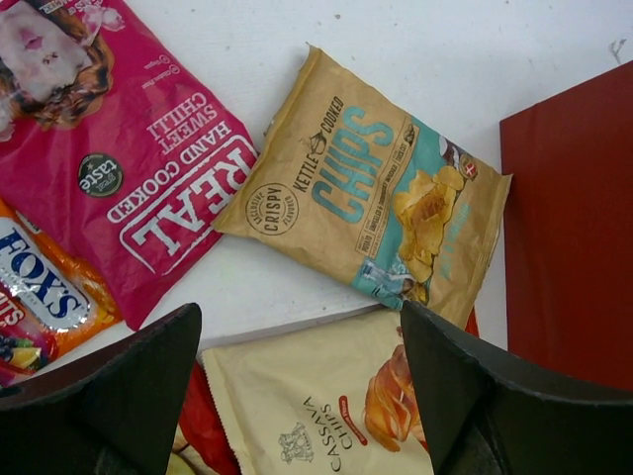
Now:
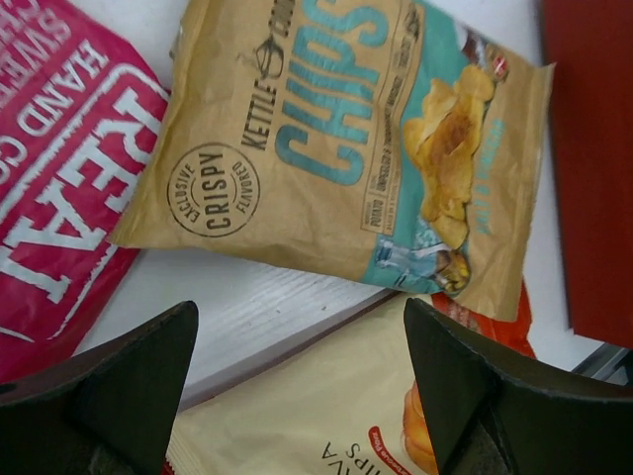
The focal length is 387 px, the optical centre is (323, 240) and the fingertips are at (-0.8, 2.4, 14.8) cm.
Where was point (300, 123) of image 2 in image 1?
[328, 181]
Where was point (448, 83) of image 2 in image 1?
[429, 174]
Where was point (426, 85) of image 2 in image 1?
[413, 173]
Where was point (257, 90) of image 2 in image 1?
[307, 159]
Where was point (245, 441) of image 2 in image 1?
[256, 375]
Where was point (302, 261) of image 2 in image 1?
[314, 262]
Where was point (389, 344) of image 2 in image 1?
[364, 339]
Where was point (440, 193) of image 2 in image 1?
[415, 244]
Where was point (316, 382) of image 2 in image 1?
[309, 352]
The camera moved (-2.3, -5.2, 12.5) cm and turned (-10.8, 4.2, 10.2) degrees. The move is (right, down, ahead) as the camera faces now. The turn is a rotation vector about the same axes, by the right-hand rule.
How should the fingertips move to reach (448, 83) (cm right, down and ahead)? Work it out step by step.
In image 1: (429, 174)
Lens distortion: small
Corrected for the turn = (429, 174) rotated by (10.8, -4.2, -10.2) degrees = (384, 81)
Disparity in x = 384 − 448 = -64 px
Pixels from centre = 384 − 323 = 61 px
Depth = (focal length × move right − pixels from centre × move ahead) / disparity = (387 × (-2.3) − 61 × 12.5) / (-64) = (-890.1 − 762.5) / (-64) = -1652.6 / (-64) = 25.8 cm
Right of the camera ≈ 8.5 cm
Down from the camera ≈ -10.6 cm
Offset = (right, down, depth) − fingertips = (8.5, -10.6, 25.8) − (-0.8, 2.4, 14.8) = (9.3, -13.0, 11.0) cm
Between the fingers? no
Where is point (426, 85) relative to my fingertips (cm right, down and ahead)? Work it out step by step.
In image 1: (413, 173)
Lens distortion: small
Corrected for the turn = (413, 173) rotated by (10.8, -4.2, -10.2) degrees = (367, 83)
Disparity in x = 367 − 426 = -59 px
Pixels from centre = 367 − 323 = 44 px
Depth = (focal length × move right − pixels from centre × move ahead) / disparity = (387 × (-2.3) − 44 × 12.5) / (-59) = (-890.1 − 550) / (-59) = -1440.1 / (-59) = 24.4 cm
Right of the camera ≈ 6.6 cm
Down from the camera ≈ -9.9 cm
Offset = (right, down, depth) − fingertips = (6.6, -9.9, 24.4) − (-0.8, 2.4, 14.8) = (7.4, -12.3, 9.6) cm
Between the fingers? no
